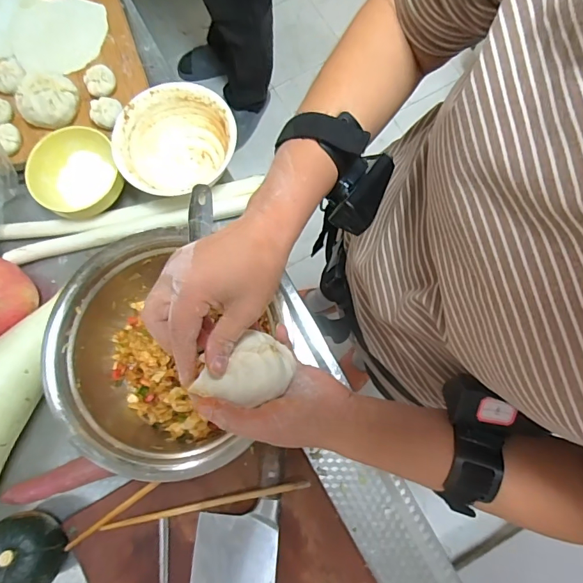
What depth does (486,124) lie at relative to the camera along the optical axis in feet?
0.736

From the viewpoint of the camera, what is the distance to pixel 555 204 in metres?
0.206

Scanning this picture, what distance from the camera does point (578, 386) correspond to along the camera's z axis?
0.216 m

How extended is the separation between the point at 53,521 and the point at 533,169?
0.562m

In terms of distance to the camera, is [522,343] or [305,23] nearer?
[522,343]

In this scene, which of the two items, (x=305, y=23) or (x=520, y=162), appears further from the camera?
(x=305, y=23)

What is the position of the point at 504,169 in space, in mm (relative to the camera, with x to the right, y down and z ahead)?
(110, -64, 221)

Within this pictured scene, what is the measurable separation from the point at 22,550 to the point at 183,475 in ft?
0.635

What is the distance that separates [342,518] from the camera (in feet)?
1.596

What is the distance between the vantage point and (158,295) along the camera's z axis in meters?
0.300

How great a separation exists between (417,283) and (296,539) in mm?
318

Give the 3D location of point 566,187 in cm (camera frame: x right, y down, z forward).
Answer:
(12.9, -4.9, 20.0)

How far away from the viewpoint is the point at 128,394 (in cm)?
51.3

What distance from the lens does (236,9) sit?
3.675ft

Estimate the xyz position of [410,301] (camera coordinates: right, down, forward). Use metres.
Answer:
(0.092, 0.008, 0.330)

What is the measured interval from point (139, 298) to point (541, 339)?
447 mm

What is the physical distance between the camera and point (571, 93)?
195mm

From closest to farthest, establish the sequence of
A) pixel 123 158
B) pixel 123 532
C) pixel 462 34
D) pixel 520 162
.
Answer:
1. pixel 520 162
2. pixel 462 34
3. pixel 123 532
4. pixel 123 158

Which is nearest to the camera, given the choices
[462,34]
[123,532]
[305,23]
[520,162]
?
[520,162]

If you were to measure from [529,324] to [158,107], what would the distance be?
1.685 feet

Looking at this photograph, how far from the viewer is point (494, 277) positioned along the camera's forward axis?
240 mm

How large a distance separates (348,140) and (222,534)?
0.417 meters

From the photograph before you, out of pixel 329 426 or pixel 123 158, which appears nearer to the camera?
pixel 329 426
